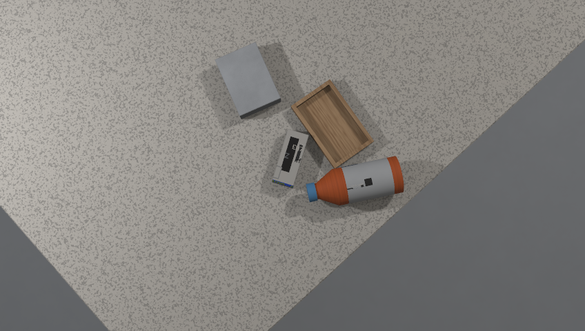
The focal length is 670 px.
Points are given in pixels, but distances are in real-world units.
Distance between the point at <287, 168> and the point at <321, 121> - 100 mm
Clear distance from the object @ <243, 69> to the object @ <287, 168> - 49 mm
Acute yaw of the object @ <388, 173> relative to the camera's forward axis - 78°
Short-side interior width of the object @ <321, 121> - 65 mm
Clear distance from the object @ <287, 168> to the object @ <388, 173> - 18 mm
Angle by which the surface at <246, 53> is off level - 0°
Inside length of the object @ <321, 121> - 112 mm
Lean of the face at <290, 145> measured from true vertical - 90°
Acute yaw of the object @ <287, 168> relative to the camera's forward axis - 17°
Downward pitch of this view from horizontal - 85°
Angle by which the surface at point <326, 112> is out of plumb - 90°
